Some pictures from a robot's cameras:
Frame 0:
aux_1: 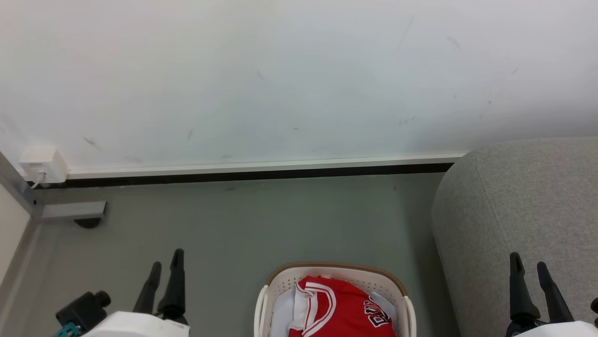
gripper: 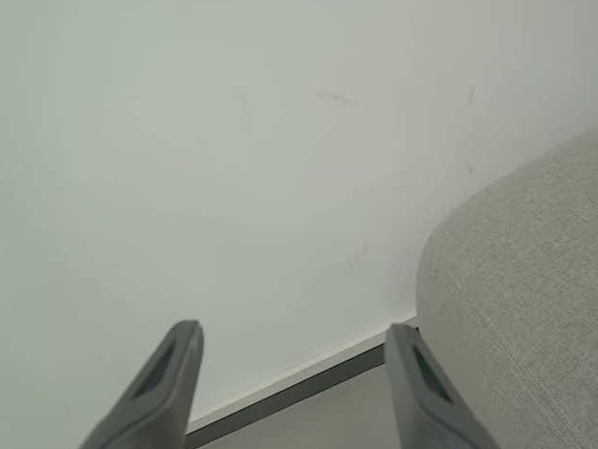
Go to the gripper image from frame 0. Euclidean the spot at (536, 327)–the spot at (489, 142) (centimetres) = 43
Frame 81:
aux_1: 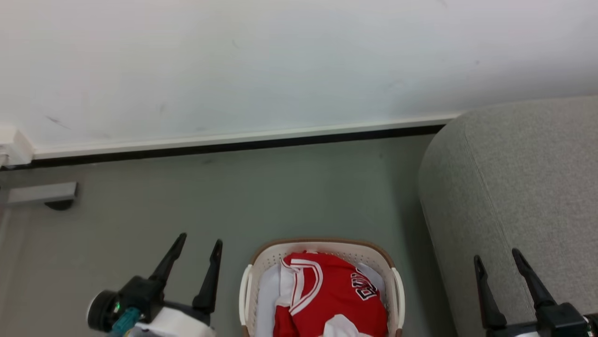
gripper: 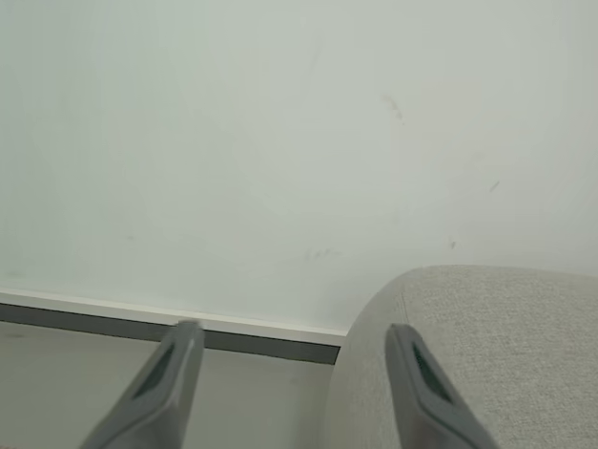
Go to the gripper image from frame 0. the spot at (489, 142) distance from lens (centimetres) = 65
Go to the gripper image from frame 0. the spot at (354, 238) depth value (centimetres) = 68
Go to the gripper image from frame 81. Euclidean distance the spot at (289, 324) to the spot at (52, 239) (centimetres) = 38
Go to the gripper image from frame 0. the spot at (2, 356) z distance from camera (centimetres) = 70
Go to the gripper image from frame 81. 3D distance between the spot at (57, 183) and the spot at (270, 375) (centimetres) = 43
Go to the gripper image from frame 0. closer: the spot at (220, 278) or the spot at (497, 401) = spot at (497, 401)
